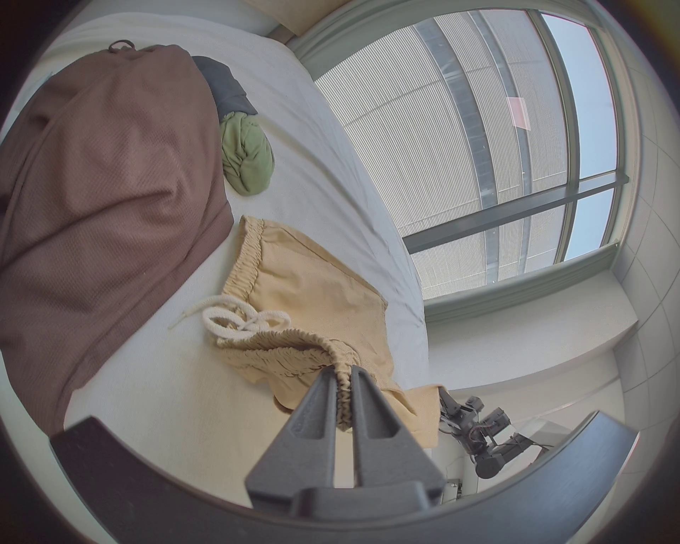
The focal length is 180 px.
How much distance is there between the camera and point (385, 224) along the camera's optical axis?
3.104ft

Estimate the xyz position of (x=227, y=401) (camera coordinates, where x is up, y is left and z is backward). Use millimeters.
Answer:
(-130, 113, -143)

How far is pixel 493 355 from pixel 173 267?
7.526 feet

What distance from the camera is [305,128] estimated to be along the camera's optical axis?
44.3 centimetres

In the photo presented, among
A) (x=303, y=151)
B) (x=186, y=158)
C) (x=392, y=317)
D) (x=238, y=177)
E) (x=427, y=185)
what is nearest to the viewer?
(x=186, y=158)

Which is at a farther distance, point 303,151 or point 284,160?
point 303,151

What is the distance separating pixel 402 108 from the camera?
2.702 ft

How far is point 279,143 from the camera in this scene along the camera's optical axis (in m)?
0.323

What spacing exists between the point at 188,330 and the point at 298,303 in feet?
0.441

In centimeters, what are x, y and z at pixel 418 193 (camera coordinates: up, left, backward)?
(57.6, -57.4, -122.1)

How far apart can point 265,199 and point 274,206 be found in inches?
0.73

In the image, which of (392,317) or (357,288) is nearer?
(357,288)

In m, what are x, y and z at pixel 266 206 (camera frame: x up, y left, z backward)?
(0.103, 0.114, -0.265)

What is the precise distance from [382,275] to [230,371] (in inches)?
21.92

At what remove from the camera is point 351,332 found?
339mm

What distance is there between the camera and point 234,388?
155 millimetres

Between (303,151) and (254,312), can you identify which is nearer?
(254,312)

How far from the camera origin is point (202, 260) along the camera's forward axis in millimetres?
164

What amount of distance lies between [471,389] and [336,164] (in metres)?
2.238

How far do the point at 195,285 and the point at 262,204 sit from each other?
158 millimetres

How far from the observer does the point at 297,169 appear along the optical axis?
355 mm

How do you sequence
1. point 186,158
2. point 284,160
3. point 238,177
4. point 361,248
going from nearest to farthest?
point 186,158 < point 238,177 < point 284,160 < point 361,248

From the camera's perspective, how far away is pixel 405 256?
3.950ft
